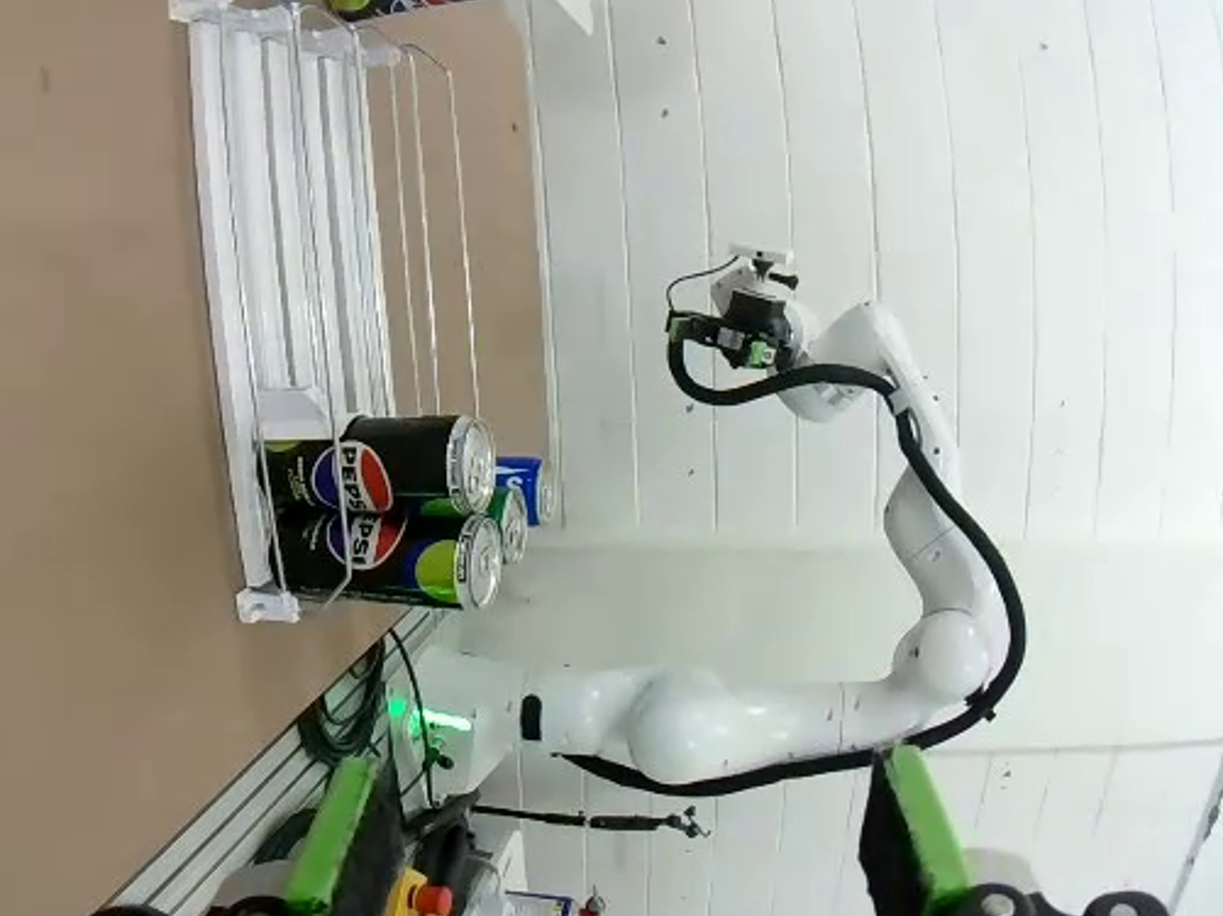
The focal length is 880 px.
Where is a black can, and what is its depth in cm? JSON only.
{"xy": [396, 460], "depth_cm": 48.2}
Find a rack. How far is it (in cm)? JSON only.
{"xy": [284, 81], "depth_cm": 53.0}
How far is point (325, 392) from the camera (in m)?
0.60
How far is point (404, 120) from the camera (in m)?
0.71
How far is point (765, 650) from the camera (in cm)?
212.6
